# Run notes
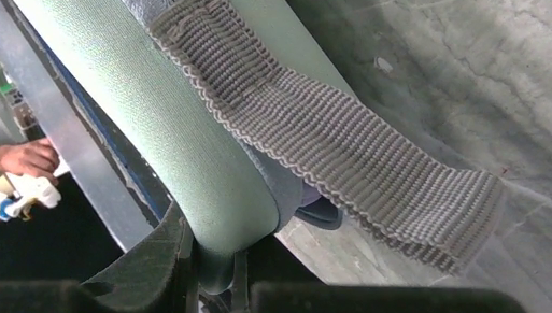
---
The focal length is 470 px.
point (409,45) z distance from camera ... 10.6 cm
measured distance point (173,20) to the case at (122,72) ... 1.6 cm
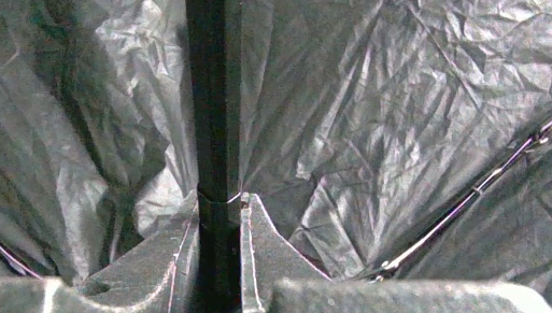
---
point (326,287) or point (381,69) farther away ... Point (381,69)
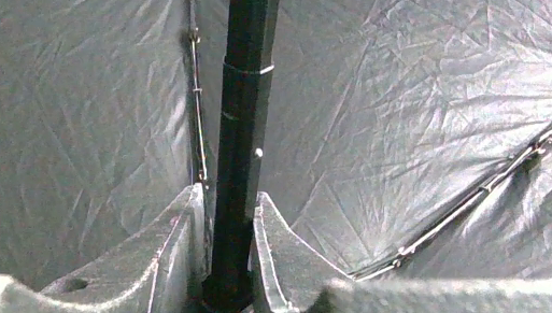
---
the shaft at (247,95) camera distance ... 9.2 cm
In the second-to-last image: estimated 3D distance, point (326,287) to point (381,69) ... 31.5 cm
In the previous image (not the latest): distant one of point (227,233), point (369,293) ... Point (227,233)
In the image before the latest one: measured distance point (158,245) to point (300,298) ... 6.9 cm
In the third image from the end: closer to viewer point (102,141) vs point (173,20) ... Point (173,20)
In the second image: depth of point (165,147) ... 29.1 cm
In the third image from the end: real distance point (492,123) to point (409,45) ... 2.4 cm
